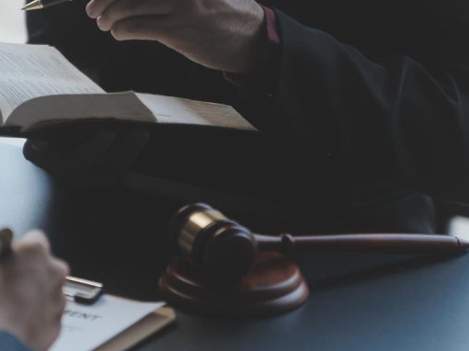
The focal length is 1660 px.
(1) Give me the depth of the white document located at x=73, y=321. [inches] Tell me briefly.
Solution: The camera is separated from the white document located at x=73, y=321 by 44.2 inches.
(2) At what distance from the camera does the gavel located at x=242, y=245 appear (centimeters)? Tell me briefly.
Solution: From the lens, the gavel located at x=242, y=245 is about 115.5 centimeters away.
